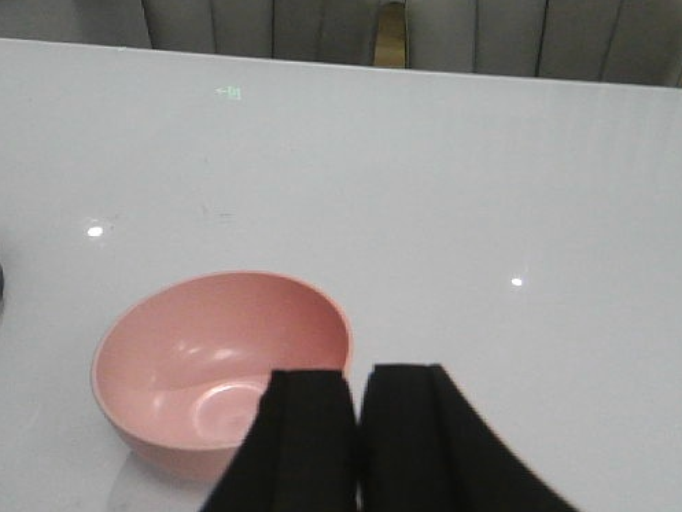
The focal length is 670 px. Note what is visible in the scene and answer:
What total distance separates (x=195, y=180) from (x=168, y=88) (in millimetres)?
243

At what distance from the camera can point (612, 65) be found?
3.605 ft

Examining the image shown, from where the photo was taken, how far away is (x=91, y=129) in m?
0.720

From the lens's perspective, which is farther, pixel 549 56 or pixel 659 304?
pixel 549 56

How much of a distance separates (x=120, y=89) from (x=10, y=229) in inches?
12.23

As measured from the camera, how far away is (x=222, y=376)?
1.316ft

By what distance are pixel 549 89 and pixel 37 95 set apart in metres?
0.604

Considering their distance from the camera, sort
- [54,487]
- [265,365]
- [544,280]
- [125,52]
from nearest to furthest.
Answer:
[54,487] → [265,365] → [544,280] → [125,52]

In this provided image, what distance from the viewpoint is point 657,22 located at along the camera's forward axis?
1.021 meters

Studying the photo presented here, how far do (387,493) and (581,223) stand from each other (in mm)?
519

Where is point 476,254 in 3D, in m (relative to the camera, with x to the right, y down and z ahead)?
(0.105, -0.001, 0.524)

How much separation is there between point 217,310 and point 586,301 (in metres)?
0.257

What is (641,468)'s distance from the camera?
1.194 ft

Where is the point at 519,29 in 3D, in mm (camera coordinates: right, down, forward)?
(307, -390, 1156)

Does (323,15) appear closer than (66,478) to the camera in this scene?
No

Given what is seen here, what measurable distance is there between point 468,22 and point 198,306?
2.979 ft

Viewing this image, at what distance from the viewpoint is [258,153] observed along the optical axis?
26.37 inches

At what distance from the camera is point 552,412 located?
395 millimetres

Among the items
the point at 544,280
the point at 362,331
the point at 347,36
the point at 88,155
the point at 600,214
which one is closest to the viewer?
the point at 362,331

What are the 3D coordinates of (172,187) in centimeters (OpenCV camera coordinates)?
(-15.4, -6.3, 61.5)

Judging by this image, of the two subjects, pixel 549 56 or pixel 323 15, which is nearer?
pixel 549 56

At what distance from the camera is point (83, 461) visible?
14.54 inches

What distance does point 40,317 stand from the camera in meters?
0.465
